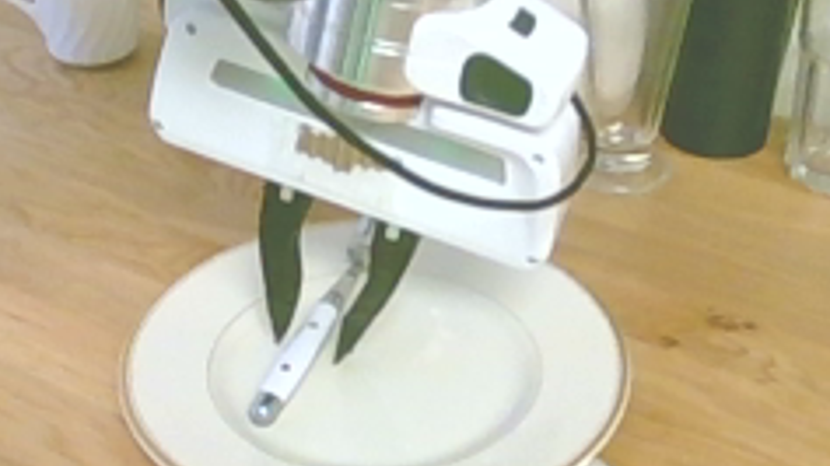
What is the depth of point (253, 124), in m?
0.63
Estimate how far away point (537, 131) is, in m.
0.57
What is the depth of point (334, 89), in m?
0.59
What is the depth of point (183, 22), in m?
0.61
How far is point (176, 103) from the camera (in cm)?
63.5
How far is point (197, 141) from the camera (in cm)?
64.3
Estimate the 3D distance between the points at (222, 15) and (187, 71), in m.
0.03
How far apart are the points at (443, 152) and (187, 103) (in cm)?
12.2
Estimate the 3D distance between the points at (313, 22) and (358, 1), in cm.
2.6
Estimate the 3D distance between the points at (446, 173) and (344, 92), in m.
0.06
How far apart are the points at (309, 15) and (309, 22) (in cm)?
0.3
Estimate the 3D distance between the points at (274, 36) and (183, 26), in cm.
4.3
